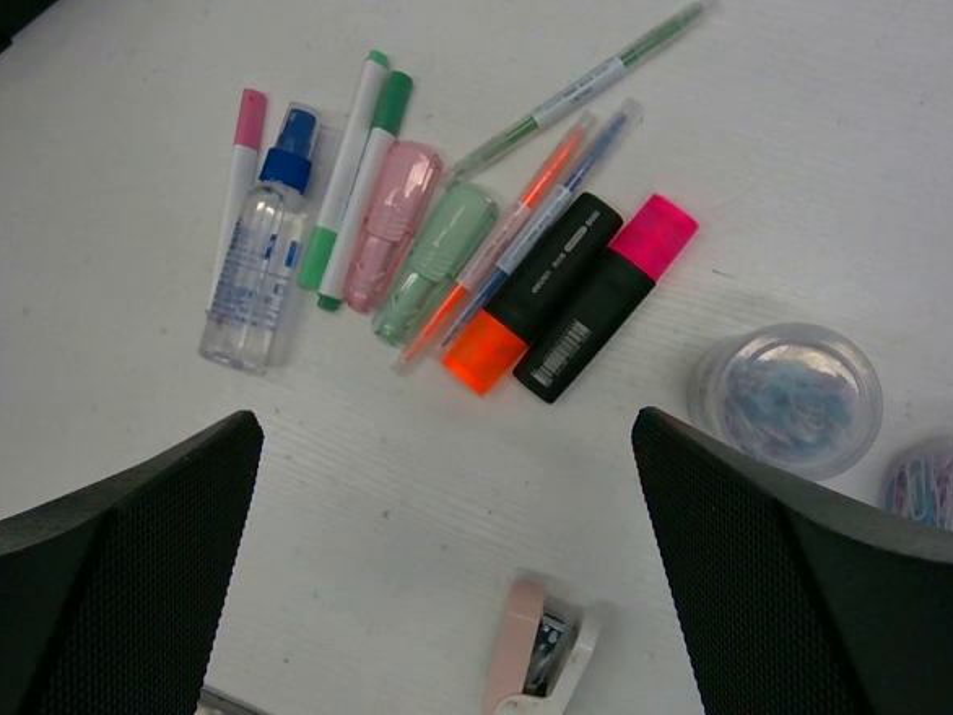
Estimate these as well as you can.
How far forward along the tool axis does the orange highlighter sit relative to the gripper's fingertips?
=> 0.134 metres
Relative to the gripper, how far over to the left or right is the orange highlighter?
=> 0.013 metres to the right
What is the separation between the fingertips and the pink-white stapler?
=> 0.176 metres
